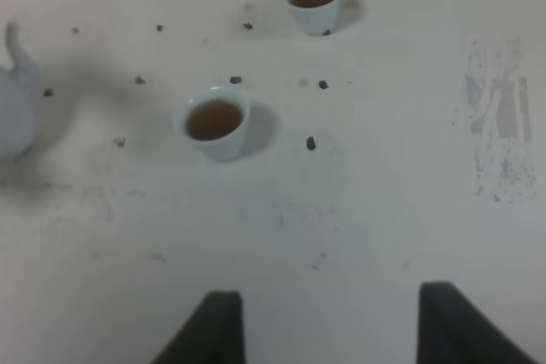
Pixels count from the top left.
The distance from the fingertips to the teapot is 42.8 cm.
